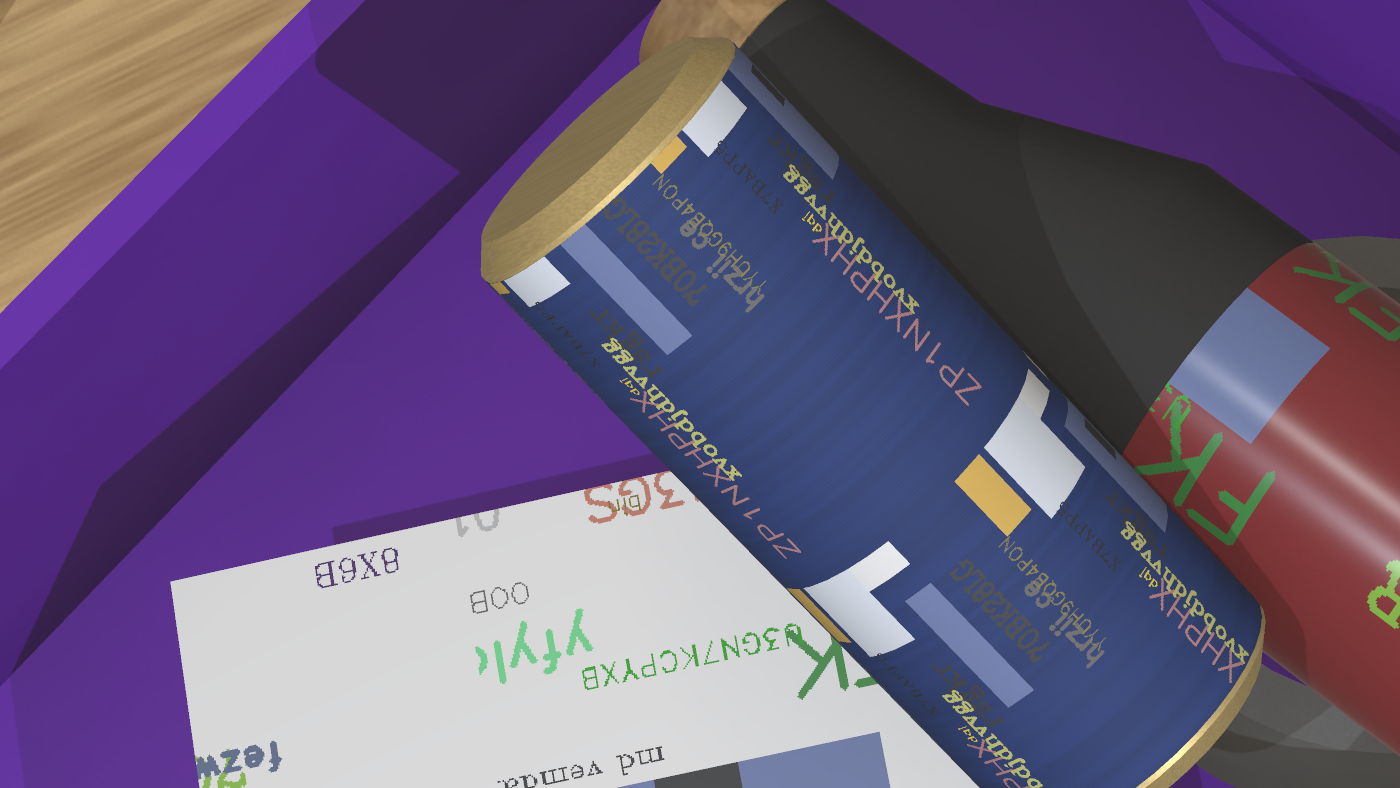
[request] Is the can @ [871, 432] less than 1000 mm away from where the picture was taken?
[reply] yep
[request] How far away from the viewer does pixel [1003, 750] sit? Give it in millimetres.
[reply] 623 mm
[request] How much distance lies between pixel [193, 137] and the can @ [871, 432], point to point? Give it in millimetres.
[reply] 129 mm
